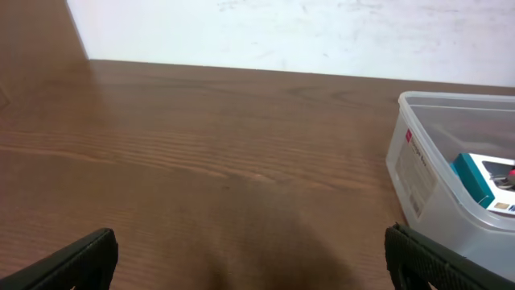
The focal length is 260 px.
forward end effector travel left to the container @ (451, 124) = 0.24 meters.
end effector lateral offset to the container = Right: 0.24 meters.
